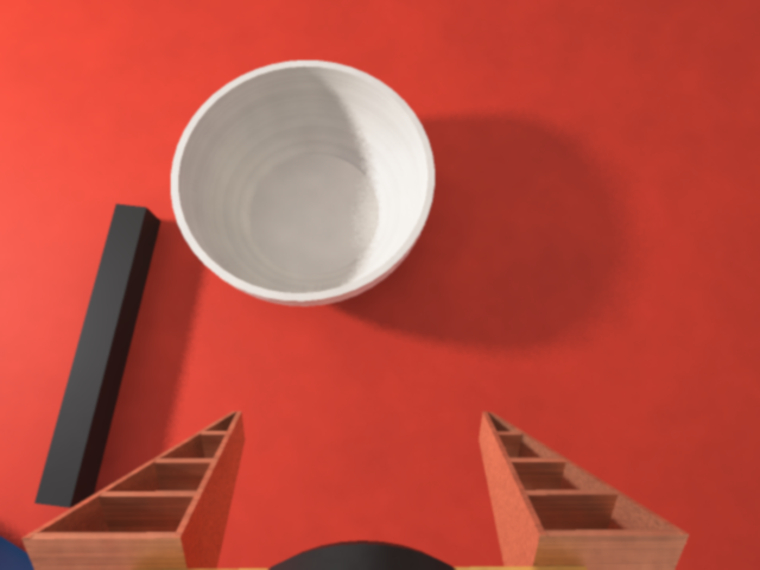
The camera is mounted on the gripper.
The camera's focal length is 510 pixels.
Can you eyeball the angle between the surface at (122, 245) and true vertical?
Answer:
~90°.
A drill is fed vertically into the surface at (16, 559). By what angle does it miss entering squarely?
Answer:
~90°.
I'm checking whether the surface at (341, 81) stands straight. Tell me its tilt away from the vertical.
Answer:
~4°.
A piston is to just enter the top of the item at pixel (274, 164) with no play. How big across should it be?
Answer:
~0.13 m.
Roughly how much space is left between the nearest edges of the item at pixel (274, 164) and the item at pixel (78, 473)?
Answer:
~0.03 m.
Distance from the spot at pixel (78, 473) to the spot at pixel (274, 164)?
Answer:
~0.21 m.
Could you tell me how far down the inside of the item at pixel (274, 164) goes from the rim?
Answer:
~0.05 m.
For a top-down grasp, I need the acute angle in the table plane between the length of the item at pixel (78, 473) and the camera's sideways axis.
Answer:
~83°.
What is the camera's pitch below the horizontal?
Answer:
~75°.
